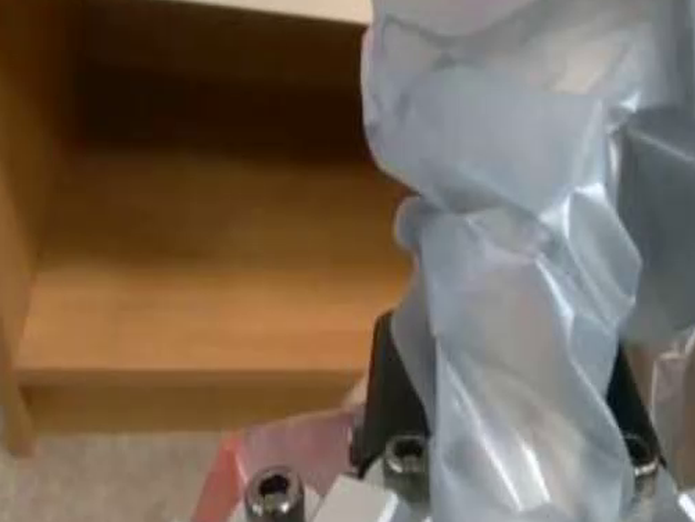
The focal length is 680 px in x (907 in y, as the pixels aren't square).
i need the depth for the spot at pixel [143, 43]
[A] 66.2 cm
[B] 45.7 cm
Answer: A
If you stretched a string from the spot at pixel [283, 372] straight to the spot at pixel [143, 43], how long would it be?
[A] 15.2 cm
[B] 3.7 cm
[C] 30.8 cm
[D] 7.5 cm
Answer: C
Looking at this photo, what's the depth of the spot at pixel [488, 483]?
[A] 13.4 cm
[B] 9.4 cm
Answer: B
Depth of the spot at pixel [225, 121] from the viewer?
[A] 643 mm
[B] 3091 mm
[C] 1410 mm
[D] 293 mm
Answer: A
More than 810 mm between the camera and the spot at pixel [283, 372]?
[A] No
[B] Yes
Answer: A
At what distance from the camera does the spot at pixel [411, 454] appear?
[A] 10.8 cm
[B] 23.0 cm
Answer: A
